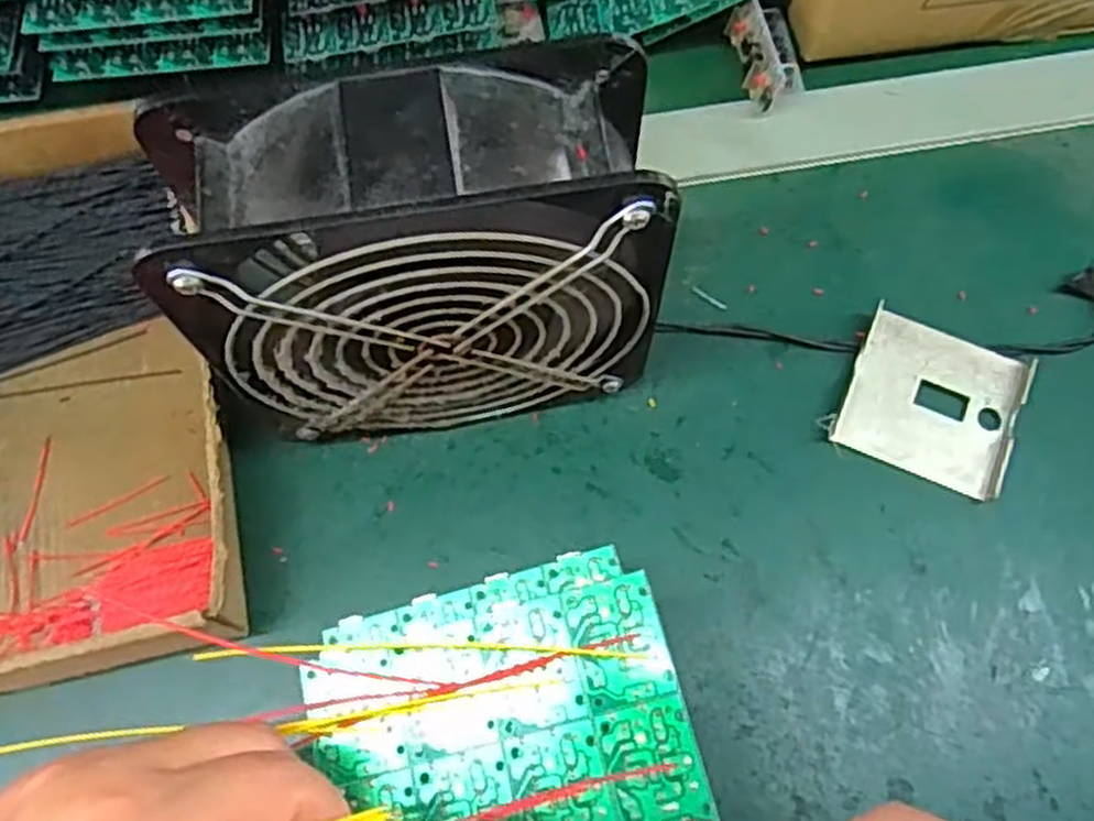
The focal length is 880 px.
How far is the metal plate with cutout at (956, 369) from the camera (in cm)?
36.3
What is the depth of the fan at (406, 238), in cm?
30.6
